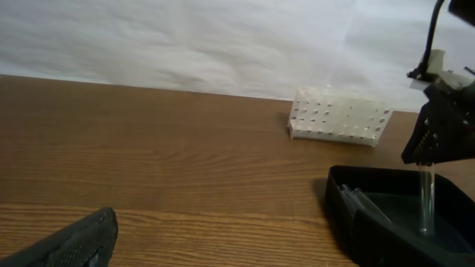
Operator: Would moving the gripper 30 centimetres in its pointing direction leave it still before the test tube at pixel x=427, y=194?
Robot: No
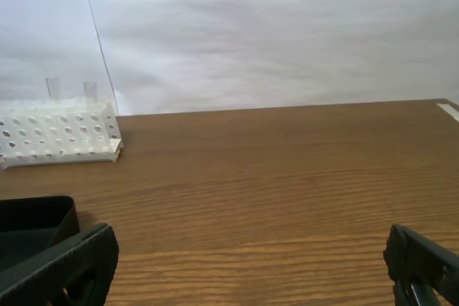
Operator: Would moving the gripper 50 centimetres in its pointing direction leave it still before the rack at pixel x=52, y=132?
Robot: No
